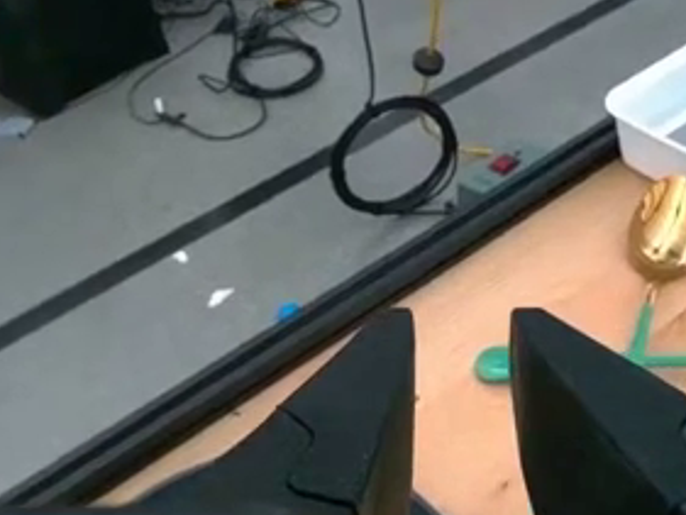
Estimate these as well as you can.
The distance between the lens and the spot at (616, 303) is 1.4 ft.
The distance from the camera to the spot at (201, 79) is 7.8 ft.
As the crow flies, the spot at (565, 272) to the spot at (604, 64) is 5.9 ft.
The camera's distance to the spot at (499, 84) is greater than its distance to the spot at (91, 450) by 5.5 ft.
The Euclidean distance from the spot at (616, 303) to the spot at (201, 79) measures 6.9 ft.
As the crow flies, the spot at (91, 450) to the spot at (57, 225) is 5.5 ft.
